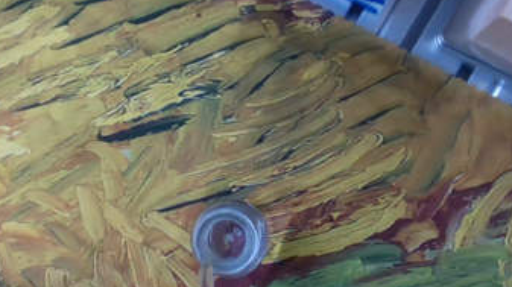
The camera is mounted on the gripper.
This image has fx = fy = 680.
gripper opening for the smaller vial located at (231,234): 1.7 inches.
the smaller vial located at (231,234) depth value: 14.9 inches.
